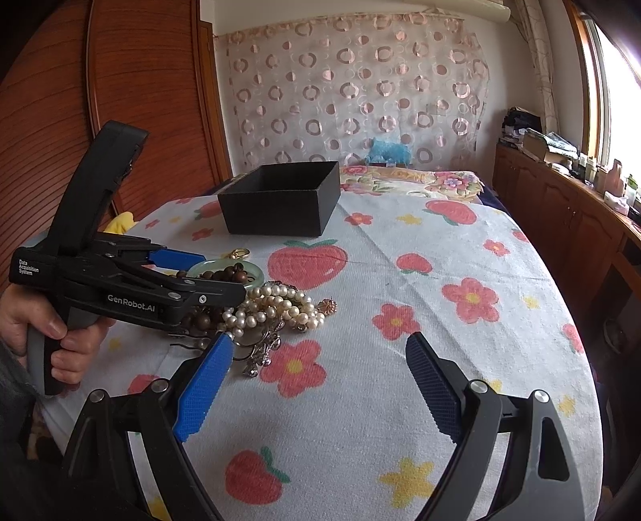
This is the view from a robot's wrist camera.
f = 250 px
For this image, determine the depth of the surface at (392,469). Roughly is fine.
~4 in
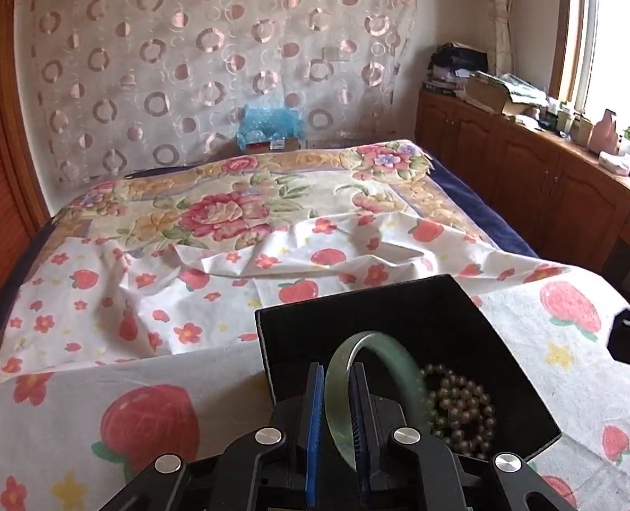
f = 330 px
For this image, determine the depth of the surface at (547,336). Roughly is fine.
~9 in
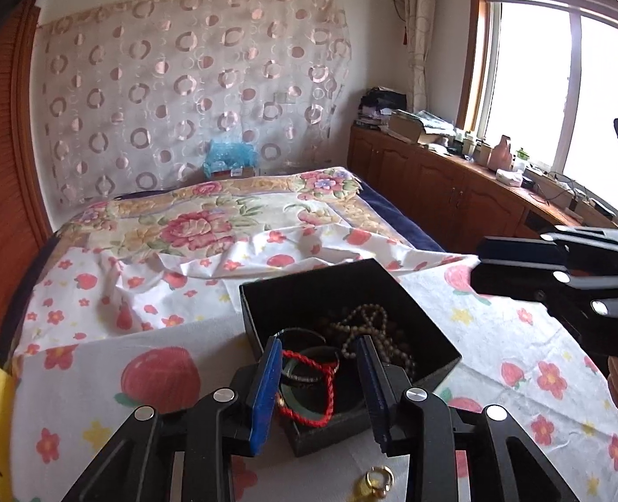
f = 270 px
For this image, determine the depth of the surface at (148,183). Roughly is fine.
~65 in
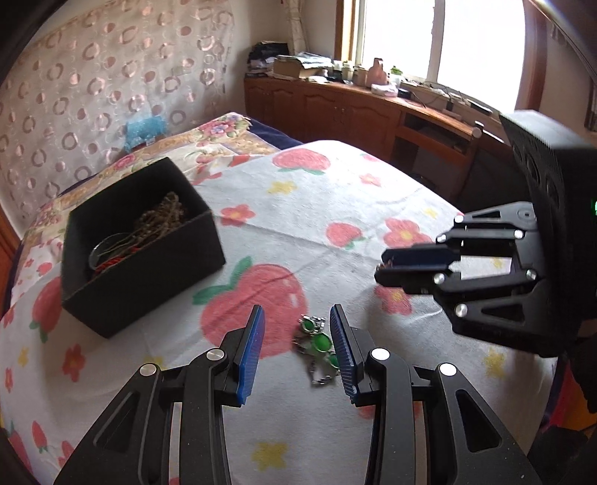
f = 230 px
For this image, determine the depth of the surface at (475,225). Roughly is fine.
~5 in
